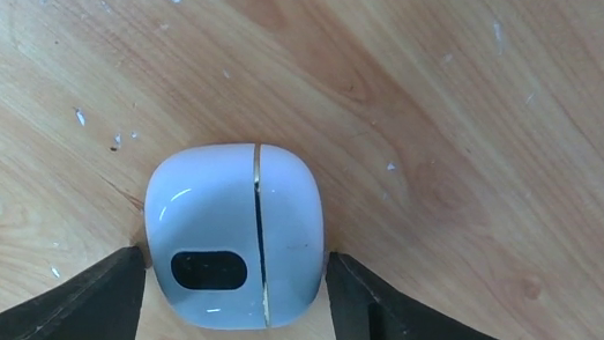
Query: How distant is the white charging case at [233, 221] from the gripper fingertips?
(a) 29 mm (b) 15 mm
Result: (a) 29 mm
